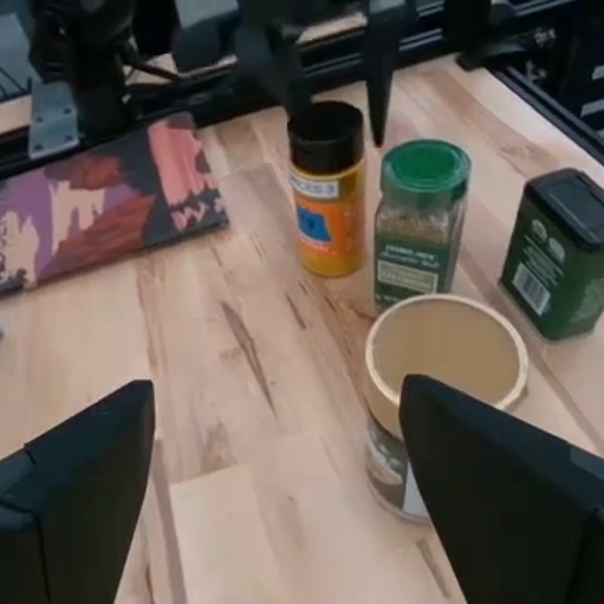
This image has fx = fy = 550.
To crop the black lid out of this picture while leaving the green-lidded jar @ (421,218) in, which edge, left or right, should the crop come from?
left
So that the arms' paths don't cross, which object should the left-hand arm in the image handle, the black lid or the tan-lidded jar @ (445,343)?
the black lid
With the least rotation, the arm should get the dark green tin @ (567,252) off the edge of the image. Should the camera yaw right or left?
left
